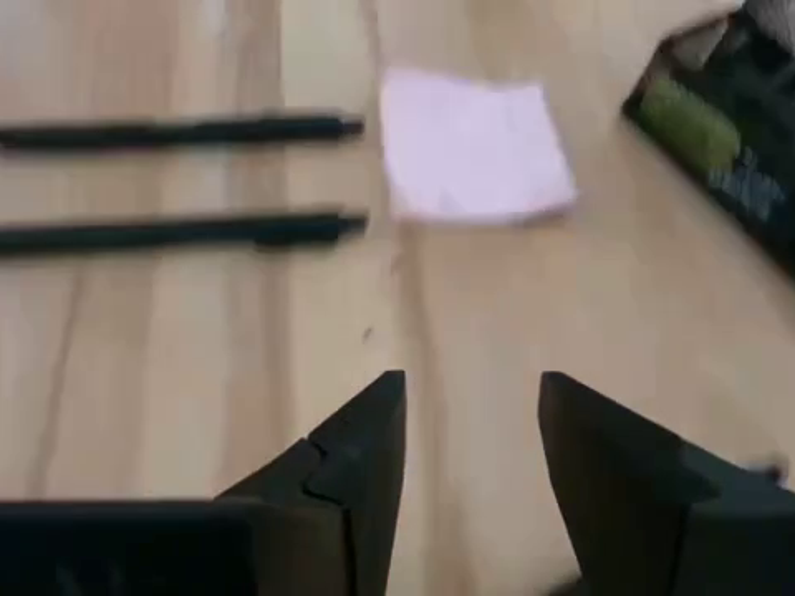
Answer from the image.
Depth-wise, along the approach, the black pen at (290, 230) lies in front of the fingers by 9.5 centimeters.
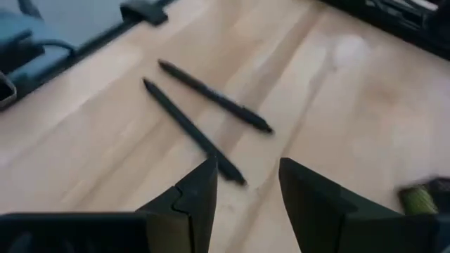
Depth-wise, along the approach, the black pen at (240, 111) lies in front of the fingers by 12.7 centimeters.
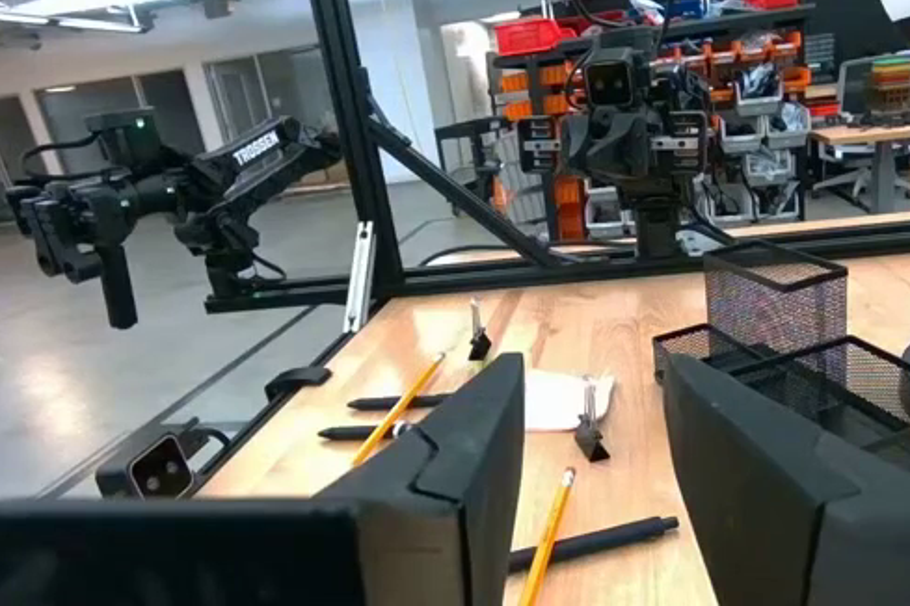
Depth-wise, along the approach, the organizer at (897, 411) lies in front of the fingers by 24.6 centimeters.
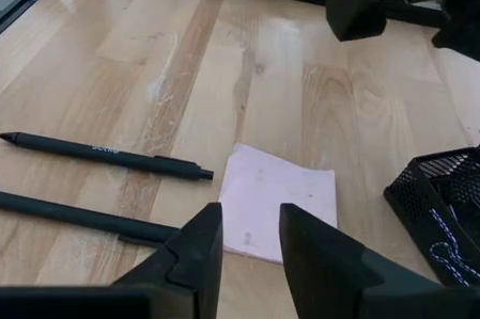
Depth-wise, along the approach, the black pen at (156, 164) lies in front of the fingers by 11.6 centimeters.
